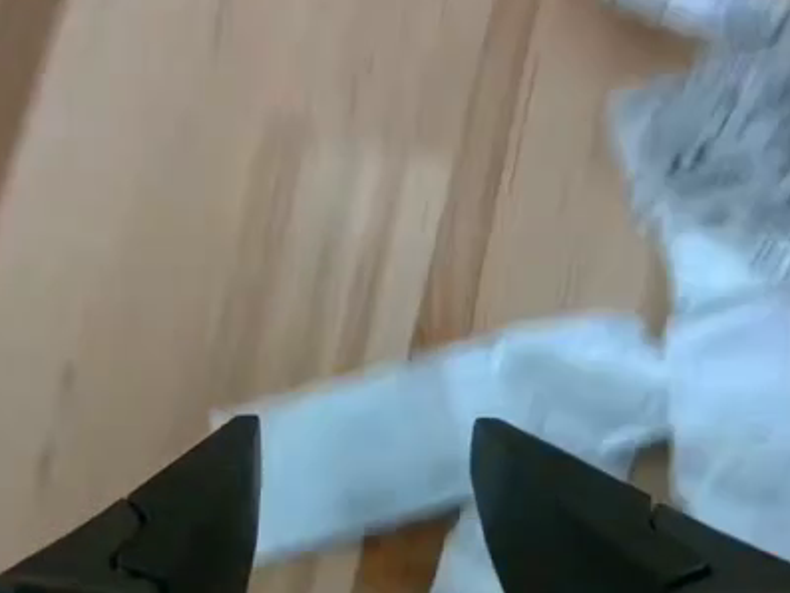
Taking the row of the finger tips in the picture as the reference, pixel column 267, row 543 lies below it.
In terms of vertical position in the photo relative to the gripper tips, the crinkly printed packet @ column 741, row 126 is further up.
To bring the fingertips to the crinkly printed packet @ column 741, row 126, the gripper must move 3.1 inches to the right, 2.1 inches up and 1.6 inches forward.
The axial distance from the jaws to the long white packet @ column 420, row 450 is 0.7 inches.
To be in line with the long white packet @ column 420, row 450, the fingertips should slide 0.5 inches to the right.
